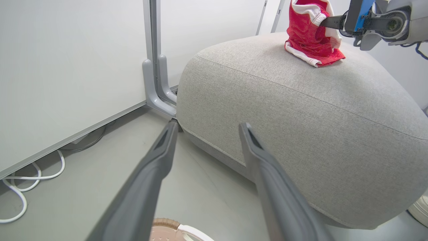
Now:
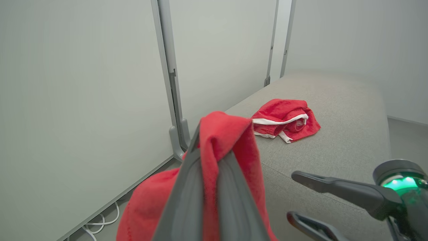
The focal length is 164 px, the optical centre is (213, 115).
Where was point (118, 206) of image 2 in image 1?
[64, 157]
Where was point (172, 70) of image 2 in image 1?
out of view
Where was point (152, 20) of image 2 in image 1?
out of view
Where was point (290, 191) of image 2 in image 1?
[324, 119]
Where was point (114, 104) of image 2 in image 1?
out of view
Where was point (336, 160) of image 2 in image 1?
[374, 87]
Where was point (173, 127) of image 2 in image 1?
[148, 61]
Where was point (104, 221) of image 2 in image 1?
[40, 175]
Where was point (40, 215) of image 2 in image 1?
out of view
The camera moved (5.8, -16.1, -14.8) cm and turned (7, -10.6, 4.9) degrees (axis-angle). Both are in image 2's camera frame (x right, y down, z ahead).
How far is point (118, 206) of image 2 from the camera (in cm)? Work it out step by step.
In image 1: (64, 157)
Lens distortion: too large to triangulate
Estimated depth ~ 68.5 cm
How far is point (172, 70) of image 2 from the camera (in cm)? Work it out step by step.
In image 1: out of view, so can't triangulate
Estimated depth ~ 70.0 cm
